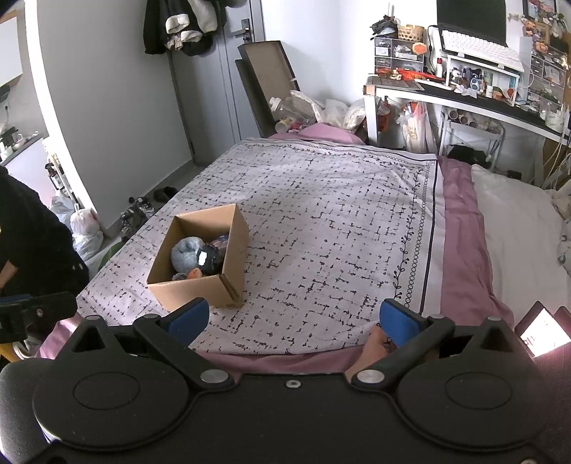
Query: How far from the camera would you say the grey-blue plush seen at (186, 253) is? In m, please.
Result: About 0.484 m.
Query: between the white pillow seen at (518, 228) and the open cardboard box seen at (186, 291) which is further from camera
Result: The white pillow, by depth.
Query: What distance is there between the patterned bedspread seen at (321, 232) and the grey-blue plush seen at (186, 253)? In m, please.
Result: Best guess: 0.282 m.
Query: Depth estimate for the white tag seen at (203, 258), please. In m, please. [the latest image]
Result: Roughly 0.440 m.
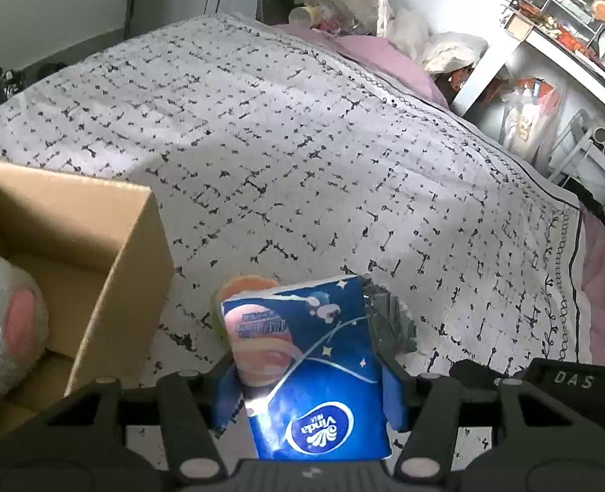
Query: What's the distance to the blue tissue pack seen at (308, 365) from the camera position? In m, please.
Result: The blue tissue pack seen at (308, 365) sits about 0.121 m away.
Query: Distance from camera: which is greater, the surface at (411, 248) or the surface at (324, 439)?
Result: The surface at (411, 248) is the farther one.
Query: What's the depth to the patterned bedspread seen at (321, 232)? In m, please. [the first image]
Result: About 0.567 m.
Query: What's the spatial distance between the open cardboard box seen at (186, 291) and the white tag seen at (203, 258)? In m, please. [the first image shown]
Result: Roughly 0.066 m in a straight line.
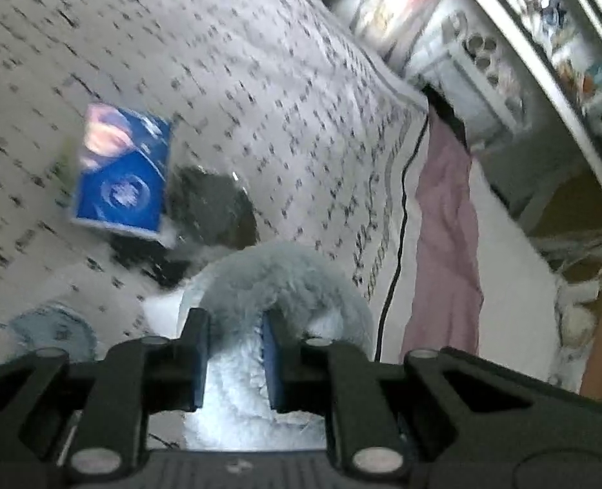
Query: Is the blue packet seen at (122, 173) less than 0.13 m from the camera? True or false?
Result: False
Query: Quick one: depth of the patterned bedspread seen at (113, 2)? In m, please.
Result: 0.366 m.
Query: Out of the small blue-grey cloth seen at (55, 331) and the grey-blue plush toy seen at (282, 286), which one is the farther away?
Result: Farther: the small blue-grey cloth
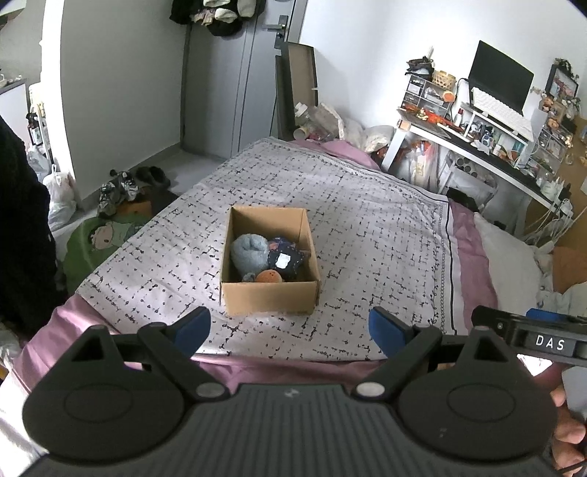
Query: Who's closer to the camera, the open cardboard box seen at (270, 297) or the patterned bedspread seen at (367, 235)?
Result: Should be the open cardboard box.
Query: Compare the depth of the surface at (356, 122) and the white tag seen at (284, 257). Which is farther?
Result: The surface at (356, 122) is farther.
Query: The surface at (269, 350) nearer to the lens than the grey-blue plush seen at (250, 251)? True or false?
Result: True
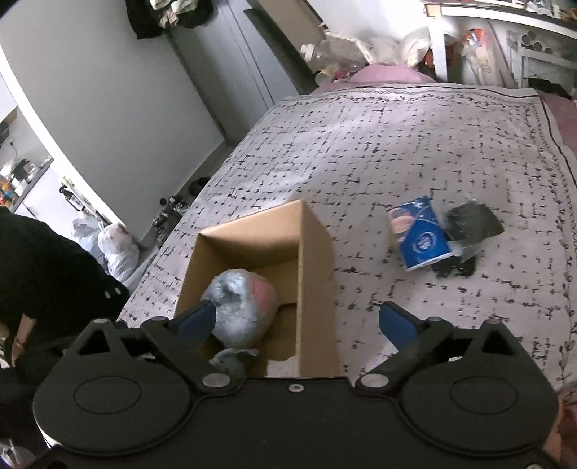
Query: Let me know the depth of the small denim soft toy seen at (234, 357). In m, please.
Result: Maybe 0.252 m.
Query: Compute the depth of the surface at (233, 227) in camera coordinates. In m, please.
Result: The camera is 0.321 m from the surface at (233, 227).
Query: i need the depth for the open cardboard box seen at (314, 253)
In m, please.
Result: Around 0.261 m.
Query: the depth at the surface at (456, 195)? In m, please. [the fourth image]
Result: Depth: 1.267 m.
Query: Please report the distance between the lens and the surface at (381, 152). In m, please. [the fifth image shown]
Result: Roughly 0.437 m.
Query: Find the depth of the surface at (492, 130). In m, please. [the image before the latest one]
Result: It's roughly 1.011 m from the lens.
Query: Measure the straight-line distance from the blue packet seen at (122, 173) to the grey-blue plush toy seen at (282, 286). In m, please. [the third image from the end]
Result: Around 0.140 m.
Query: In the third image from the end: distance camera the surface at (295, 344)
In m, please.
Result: Estimated at 0.113 m.
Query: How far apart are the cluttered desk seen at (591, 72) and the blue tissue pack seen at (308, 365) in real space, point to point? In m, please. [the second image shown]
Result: Just about 0.654 m.
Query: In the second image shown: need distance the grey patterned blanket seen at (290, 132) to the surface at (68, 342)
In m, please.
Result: Around 0.314 m, point to point.
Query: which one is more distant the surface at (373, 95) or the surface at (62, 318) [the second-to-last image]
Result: The more distant is the surface at (373, 95).
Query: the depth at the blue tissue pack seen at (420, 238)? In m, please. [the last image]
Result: Close to 0.253 m.
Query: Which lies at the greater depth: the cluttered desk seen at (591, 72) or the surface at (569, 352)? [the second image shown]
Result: The cluttered desk seen at (591, 72) is deeper.
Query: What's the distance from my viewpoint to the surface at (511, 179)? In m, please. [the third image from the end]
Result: Maybe 1.301 m.
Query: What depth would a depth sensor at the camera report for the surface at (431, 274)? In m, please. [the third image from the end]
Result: The surface at (431, 274) sits about 0.522 m away.
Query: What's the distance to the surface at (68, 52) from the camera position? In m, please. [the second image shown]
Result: Around 1.139 m.
